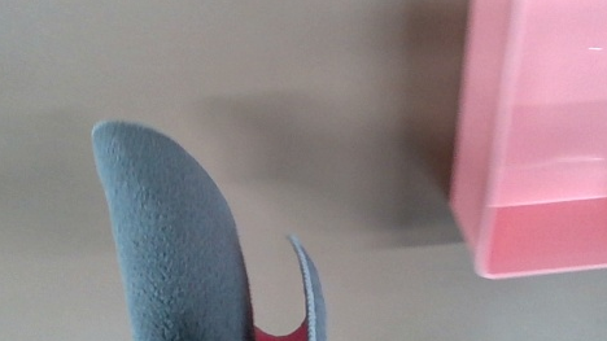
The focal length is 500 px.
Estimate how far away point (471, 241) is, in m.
0.446
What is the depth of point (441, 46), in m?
0.424
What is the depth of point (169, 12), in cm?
39.8
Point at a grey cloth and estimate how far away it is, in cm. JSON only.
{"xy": [174, 227], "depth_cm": 17.5}
